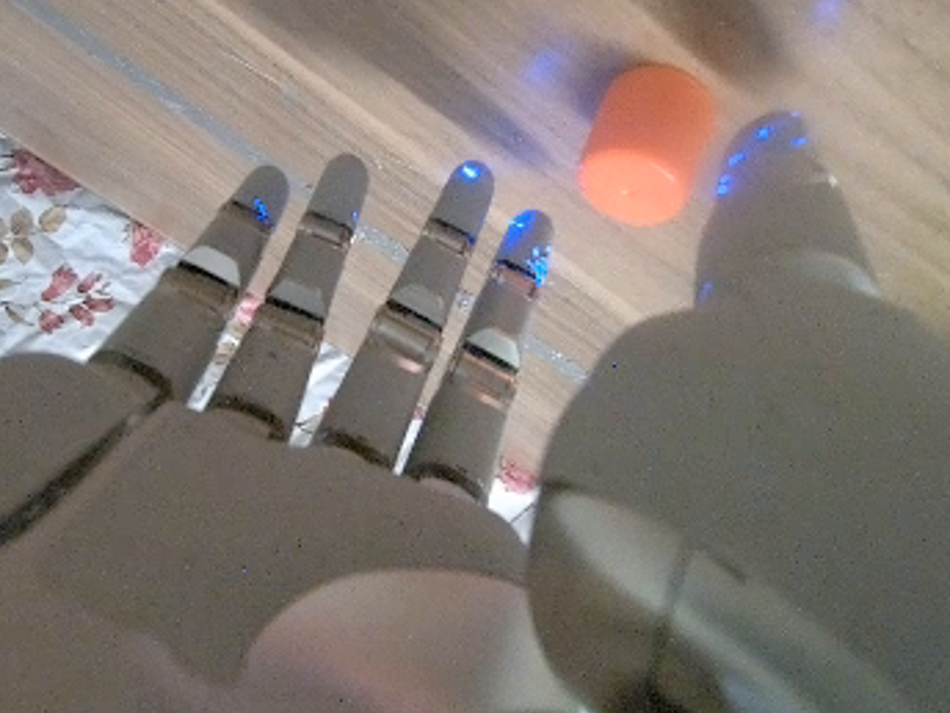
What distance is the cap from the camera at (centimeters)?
14.0 centimeters
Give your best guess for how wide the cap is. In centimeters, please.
2.7 centimeters
